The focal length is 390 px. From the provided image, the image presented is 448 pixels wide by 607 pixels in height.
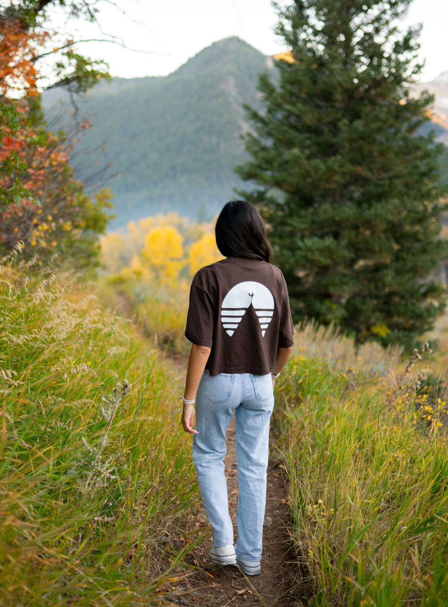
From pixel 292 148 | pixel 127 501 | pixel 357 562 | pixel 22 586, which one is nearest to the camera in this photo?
pixel 22 586

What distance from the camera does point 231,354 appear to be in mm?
2041

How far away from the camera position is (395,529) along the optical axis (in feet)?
5.78

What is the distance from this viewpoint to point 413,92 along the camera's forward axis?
345 inches

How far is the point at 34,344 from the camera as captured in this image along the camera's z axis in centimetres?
230

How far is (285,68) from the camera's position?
9.61 m

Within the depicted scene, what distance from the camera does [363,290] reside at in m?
9.23

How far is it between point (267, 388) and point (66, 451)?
1040 millimetres

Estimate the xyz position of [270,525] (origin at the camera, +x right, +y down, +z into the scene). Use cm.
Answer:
(33, 156, 272)

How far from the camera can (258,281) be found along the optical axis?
2.07 meters

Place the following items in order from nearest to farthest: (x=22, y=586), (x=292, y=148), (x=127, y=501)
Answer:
(x=22, y=586), (x=127, y=501), (x=292, y=148)

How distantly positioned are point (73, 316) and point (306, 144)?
27.1ft

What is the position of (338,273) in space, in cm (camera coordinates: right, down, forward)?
(270, -71, 913)

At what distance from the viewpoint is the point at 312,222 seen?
9.09 metres

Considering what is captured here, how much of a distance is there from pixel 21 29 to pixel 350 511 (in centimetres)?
533

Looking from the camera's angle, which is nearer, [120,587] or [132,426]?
[120,587]

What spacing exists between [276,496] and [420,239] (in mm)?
7666

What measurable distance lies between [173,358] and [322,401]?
3.36 m

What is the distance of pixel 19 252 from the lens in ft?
16.6

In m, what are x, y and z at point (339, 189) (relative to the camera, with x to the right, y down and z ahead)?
(2.76, -2.71, 9.23)

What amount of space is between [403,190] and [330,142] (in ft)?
6.53

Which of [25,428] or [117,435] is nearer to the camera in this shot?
[25,428]

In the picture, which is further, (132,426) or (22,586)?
(132,426)
